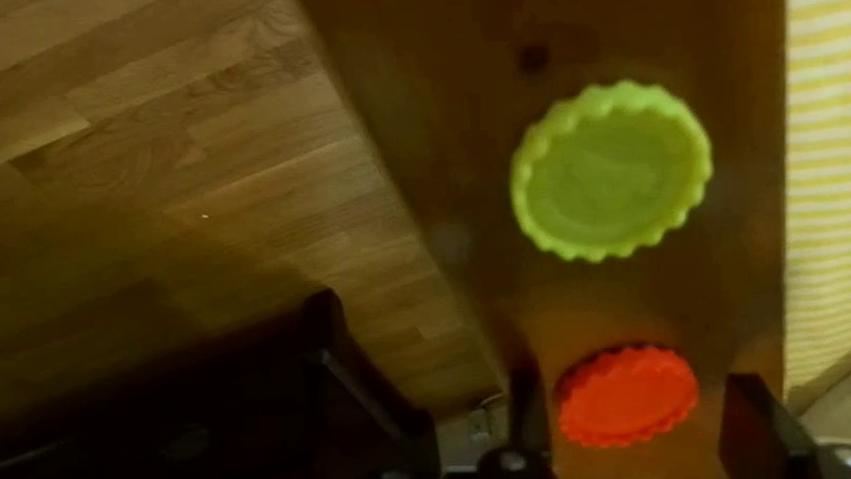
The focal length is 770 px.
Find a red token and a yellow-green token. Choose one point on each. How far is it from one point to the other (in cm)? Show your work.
Red token: pixel (628, 395), depth ≈ 17.0 cm
Yellow-green token: pixel (613, 171), depth ≈ 12.3 cm
Gap across the image ≈ 4.1 cm
Depth gap = 17.0 − 12.3 = 4.7 cm
Distance = √(gap across the image² + depth gap²) = √(4.1² + 4.7²) = 6.2 cm
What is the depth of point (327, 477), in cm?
121.6
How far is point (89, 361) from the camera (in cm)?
135.5
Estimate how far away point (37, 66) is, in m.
0.95
